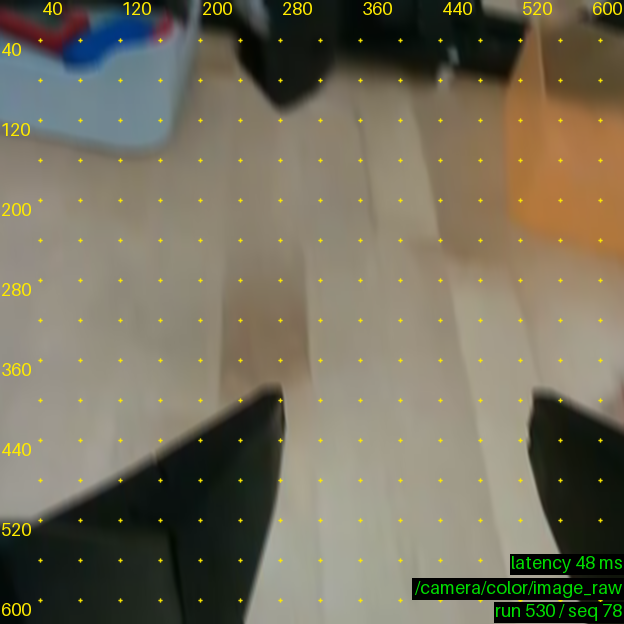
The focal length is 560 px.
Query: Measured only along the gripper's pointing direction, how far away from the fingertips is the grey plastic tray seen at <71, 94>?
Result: 23.5 centimeters
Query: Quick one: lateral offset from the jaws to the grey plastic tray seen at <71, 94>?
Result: left: 16.6 centimeters
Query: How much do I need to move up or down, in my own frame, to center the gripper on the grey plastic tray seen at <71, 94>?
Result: up: 6.6 centimeters
